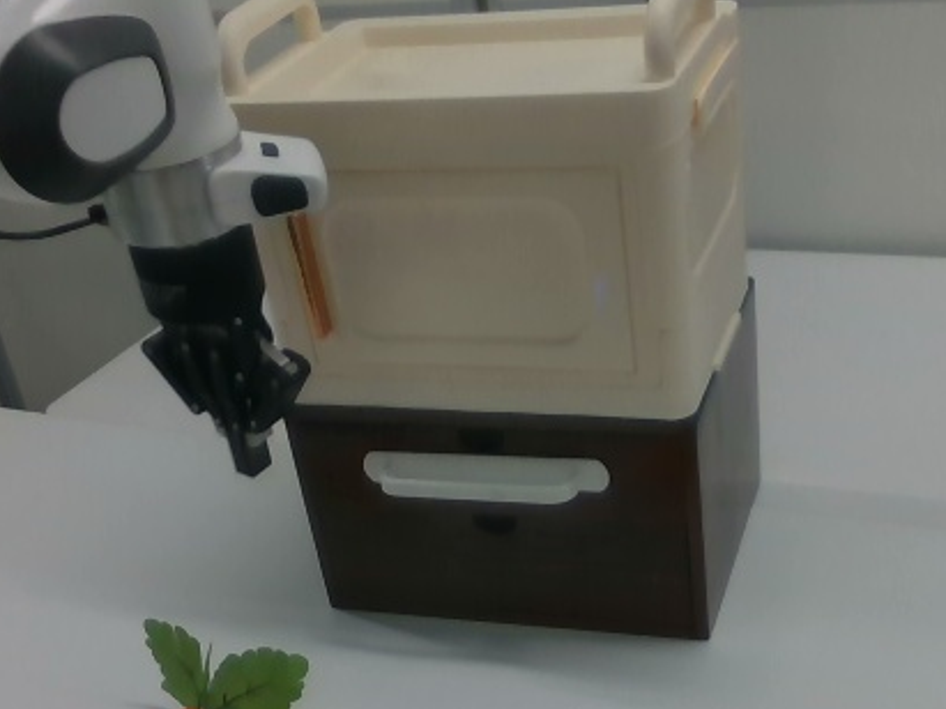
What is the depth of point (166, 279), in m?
0.837
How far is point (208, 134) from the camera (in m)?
0.793
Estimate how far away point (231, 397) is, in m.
0.900
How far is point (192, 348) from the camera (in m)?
0.892
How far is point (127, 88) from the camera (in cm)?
71.6
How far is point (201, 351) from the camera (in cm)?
89.9
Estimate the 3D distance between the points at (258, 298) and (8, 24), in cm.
22.5
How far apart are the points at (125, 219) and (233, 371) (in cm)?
12.1
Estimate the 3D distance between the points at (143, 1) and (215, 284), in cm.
16.8
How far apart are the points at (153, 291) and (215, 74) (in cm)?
13.6
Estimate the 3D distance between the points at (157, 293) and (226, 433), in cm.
12.2
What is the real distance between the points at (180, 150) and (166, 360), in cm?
17.7
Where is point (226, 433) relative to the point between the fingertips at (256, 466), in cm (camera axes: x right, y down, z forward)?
-1.6, -2.0, -2.2
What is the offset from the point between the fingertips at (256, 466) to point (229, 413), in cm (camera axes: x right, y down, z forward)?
-1.3, -3.4, -2.9
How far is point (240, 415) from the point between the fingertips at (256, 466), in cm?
5.5
